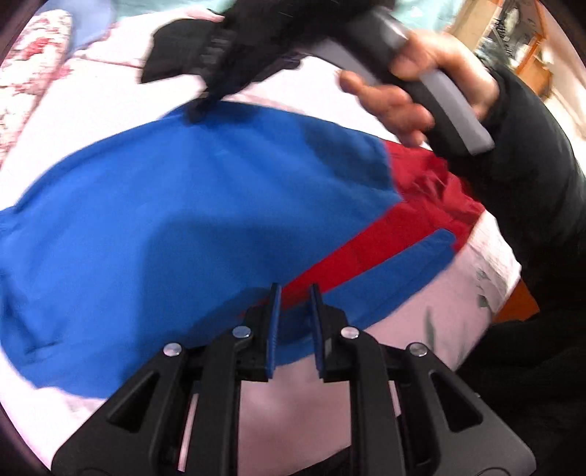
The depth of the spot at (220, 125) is 16.9 cm.
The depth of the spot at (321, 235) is 15.3 cm.
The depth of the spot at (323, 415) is 10.5 cm.
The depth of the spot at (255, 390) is 10.6 cm.
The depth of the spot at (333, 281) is 14.1 cm.
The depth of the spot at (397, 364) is 6.5 cm.
